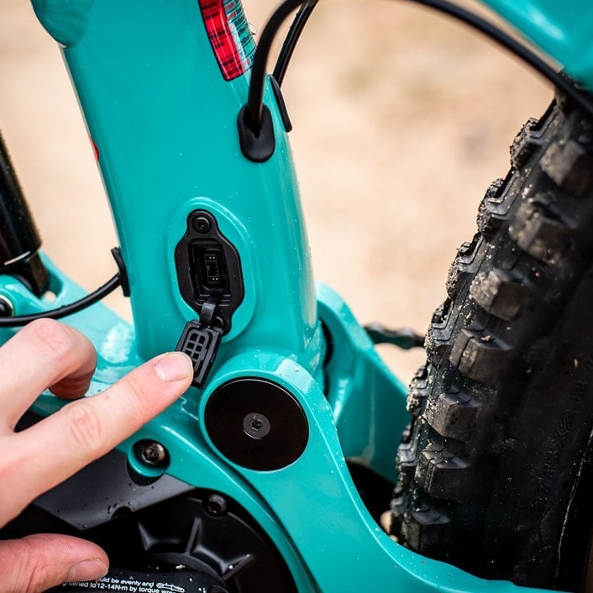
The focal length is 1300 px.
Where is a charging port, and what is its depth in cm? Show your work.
Pixel: (209, 268)
Edge pixels: (193, 212), (227, 332)
Apparent span = √((227 − 193)² + (332 − 212)²) = 125 px
Real span ≈ 5.6 cm
Depth = focal length × real span / apparent span = 1300 × 5.6 / 125 = 58.2 cm
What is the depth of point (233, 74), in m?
0.544
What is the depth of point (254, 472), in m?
0.590
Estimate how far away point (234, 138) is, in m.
0.553
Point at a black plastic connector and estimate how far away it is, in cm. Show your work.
Pixel: (257, 137)
Edge pixels: (244, 106), (260, 161)
Apparent span = √((260 − 244)² + (161 − 106)²) = 57 px
Real span ≈ 2.5 cm
Depth = focal length × real span / apparent span = 1300 × 2.5 / 57 = 57.0 cm
